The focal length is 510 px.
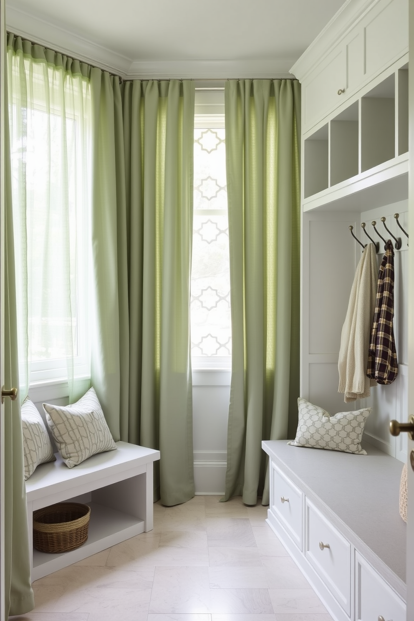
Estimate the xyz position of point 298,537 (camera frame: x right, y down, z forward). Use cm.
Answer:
(45, 111, 248)

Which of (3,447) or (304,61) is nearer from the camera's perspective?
(3,447)

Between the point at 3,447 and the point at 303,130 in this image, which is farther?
the point at 303,130

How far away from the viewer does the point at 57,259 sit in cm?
289

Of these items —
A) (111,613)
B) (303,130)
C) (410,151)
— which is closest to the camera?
(410,151)

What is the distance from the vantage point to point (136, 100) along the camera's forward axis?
10.6ft

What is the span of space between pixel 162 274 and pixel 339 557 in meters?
1.90

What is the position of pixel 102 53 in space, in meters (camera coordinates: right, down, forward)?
(-0.63, -1.55, 3.06)

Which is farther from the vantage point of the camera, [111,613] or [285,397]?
[285,397]

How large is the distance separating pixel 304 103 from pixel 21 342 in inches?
83.2

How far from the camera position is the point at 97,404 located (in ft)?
9.68

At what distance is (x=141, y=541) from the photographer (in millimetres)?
2729

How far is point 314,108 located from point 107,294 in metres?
1.61

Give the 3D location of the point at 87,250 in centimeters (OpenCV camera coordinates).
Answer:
(-73, -37, 311)

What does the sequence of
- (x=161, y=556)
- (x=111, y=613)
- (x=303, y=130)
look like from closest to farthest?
(x=111, y=613) < (x=161, y=556) < (x=303, y=130)

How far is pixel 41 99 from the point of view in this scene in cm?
279

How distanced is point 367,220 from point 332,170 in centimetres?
44

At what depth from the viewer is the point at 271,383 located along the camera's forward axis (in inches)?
132

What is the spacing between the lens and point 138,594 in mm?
2229

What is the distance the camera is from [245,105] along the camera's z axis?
3236 mm

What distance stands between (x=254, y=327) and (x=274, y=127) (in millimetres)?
1319

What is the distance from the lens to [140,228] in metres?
3.27

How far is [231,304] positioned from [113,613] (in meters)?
1.79
